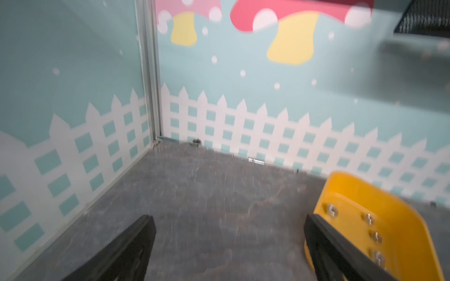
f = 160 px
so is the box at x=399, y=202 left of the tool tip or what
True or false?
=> False
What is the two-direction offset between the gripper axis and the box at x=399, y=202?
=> Right: 36.3 centimetres, down: 17.6 centimetres
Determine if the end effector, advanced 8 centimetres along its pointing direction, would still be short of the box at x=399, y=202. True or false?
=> True
